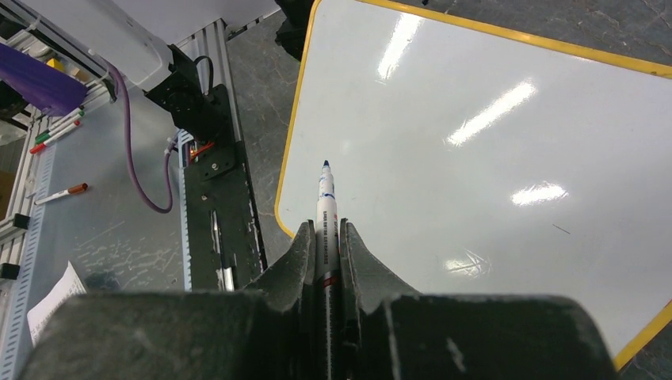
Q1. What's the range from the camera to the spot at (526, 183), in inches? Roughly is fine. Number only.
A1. 9

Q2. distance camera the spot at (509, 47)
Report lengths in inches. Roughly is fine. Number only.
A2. 9

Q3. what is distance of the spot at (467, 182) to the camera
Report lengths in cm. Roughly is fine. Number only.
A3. 26

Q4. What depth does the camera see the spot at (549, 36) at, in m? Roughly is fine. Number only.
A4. 0.44

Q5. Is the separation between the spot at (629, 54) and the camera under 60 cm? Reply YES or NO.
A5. YES

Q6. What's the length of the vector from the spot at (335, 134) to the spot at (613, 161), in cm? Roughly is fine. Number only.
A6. 22

